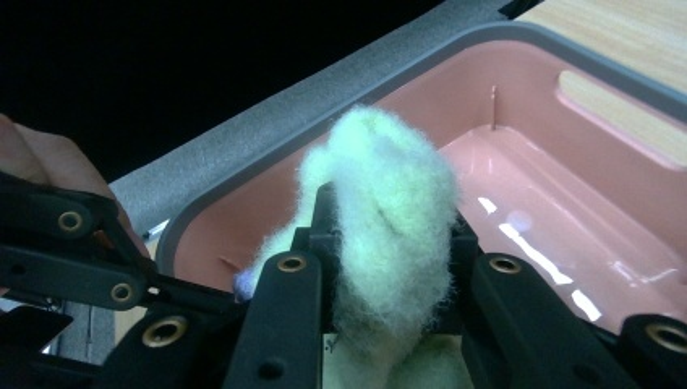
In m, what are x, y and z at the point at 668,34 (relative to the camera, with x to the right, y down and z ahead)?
(0.261, -0.128, 0.281)

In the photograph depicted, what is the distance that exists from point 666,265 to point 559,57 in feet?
0.434

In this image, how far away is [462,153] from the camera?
27.9cm

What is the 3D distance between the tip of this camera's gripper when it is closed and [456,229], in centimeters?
3.6

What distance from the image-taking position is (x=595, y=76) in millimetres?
188

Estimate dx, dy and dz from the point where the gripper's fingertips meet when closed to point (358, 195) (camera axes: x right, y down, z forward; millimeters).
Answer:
(-5, -6, -30)

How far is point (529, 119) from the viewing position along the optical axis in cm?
25.2

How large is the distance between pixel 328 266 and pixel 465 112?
229mm

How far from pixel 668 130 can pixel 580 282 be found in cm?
13.0

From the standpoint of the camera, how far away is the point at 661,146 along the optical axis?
0.235 meters

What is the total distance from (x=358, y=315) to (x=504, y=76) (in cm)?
22.6

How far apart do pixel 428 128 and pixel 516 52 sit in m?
0.075

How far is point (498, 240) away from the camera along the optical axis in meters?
0.236

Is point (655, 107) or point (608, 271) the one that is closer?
point (655, 107)

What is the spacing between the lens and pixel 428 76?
23.5 centimetres

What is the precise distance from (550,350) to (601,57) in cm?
19.5

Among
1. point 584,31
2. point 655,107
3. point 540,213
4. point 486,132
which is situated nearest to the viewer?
point 655,107

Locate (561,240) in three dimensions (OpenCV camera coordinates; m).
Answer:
(0.139, 0.030, 0.223)

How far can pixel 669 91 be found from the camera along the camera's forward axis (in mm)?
159

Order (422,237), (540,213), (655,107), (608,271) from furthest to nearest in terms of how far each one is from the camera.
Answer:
(540,213) → (608,271) → (655,107) → (422,237)

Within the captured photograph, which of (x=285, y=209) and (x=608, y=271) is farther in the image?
(x=285, y=209)

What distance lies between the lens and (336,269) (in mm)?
78

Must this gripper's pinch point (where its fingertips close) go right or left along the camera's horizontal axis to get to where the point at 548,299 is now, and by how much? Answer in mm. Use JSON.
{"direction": "right", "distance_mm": 26}

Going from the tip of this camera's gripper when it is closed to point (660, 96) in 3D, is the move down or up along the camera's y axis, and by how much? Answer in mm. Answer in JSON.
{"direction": "up", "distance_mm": 52}

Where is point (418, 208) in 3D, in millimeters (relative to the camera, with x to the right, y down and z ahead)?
(17, 3, 78)

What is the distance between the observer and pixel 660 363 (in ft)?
0.162

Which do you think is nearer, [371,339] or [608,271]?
[371,339]
